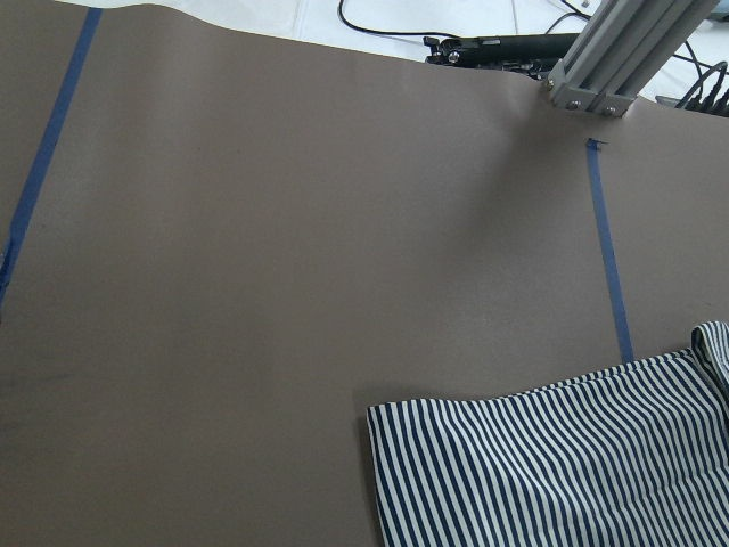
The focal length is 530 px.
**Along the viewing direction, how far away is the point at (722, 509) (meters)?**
0.323 m from the camera.

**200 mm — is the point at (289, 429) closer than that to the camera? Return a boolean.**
false

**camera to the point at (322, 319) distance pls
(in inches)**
I'd estimate 13.1 in.

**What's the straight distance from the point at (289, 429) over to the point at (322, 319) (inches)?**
Around 2.7 in, point to point.

